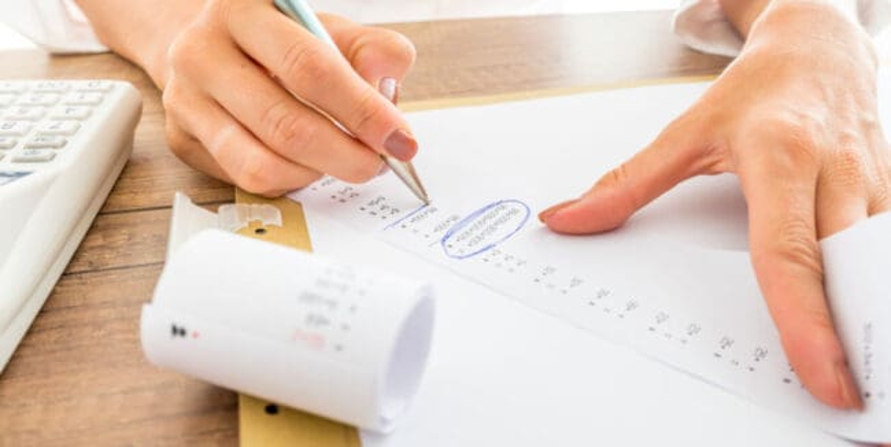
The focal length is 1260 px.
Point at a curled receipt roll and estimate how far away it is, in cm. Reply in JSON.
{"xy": [289, 327], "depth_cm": 24.6}
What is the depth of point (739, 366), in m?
0.28
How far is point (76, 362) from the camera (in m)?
0.28
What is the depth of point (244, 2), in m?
0.34
